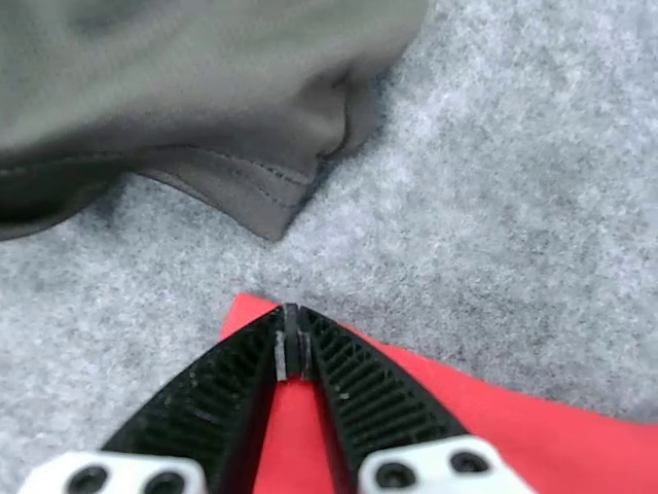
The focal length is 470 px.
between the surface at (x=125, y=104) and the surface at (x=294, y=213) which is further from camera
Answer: the surface at (x=294, y=213)
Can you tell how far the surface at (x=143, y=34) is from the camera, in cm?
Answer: about 9.4 centimeters
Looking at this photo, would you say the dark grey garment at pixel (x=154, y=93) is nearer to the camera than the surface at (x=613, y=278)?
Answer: yes
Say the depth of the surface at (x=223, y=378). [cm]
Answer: about 9.8 centimeters
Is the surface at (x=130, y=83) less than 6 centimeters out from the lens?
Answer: no
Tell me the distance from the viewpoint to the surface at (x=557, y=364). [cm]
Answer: about 14.6 centimeters
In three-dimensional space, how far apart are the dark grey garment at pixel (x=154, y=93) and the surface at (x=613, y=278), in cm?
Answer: about 13.9 centimeters
